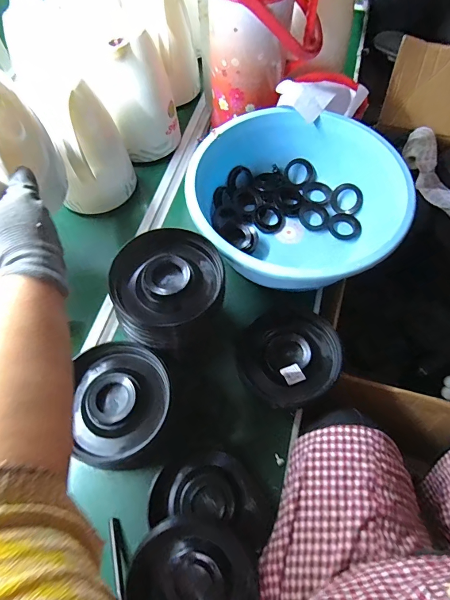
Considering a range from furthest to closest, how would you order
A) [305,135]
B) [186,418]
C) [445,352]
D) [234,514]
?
[445,352], [305,135], [186,418], [234,514]

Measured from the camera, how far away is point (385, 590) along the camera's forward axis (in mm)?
287

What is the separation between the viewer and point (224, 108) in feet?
2.543

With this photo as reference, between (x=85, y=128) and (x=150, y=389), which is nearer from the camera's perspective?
(x=150, y=389)

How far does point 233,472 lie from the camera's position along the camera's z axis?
508mm

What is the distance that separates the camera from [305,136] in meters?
0.693

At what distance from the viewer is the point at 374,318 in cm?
83.8

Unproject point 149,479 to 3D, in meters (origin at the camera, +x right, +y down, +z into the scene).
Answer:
(-0.111, 0.266, 0.525)

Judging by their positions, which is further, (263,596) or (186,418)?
(186,418)

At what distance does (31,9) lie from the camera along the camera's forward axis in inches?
26.93

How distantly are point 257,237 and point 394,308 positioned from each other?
1.355ft

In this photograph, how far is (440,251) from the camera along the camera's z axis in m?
0.819

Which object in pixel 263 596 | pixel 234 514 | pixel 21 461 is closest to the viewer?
pixel 21 461

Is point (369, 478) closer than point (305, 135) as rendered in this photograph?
Yes

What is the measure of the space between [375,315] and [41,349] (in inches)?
29.67

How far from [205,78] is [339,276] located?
2.057 feet

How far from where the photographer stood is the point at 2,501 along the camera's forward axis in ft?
0.718

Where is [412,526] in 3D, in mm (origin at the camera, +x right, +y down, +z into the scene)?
(239, 289, 441)

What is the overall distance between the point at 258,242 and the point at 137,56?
0.391m

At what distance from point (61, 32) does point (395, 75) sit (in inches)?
31.00

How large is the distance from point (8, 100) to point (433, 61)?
0.980 m

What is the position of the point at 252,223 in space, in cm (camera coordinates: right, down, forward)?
(5.5, -14.8, 68.9)

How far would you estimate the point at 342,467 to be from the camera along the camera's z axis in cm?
44.5
